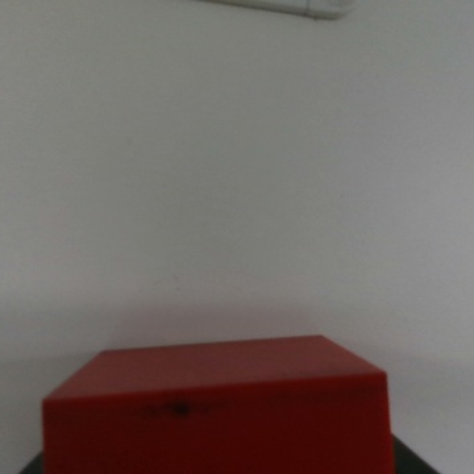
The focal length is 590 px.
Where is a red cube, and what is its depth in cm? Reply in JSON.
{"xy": [269, 406], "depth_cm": 10.2}
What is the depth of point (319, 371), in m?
0.11
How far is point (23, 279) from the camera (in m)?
0.15
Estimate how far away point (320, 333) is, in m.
0.15
